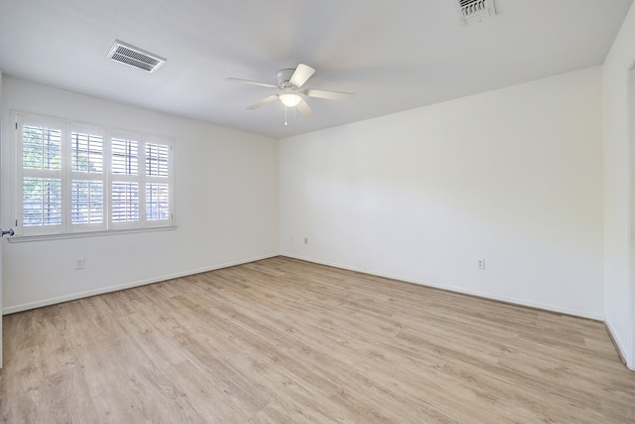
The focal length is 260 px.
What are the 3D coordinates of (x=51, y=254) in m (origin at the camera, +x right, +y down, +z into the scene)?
(-3.12, 0.50, 2.99)

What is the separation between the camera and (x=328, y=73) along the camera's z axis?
8.61 feet

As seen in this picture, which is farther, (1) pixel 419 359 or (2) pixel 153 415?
(1) pixel 419 359

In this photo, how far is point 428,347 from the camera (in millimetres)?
2139

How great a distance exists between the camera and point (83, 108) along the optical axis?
319 cm

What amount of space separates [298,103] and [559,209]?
300 centimetres

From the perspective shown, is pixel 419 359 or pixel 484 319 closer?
pixel 419 359

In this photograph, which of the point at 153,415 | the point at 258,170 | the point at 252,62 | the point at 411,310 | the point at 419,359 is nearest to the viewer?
the point at 153,415

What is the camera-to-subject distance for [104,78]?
2752mm

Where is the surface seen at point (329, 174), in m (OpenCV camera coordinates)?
(0.23, -0.70, 4.75)

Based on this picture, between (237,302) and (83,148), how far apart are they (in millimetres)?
2713

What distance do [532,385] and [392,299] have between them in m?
1.57

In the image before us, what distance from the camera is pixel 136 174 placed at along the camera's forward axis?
3635 mm

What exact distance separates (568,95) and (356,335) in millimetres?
3246

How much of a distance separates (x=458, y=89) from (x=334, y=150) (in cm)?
214

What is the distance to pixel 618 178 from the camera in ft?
6.77

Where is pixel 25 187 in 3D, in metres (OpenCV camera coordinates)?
(-3.22, -0.27, 2.82)

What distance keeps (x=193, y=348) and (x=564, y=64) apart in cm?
431

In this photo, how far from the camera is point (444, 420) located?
1.42 m

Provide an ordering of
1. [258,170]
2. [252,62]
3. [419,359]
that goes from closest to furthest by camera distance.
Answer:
[419,359]
[252,62]
[258,170]

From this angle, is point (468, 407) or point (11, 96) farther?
point (11, 96)

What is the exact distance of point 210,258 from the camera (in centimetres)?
450

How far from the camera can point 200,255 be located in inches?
172
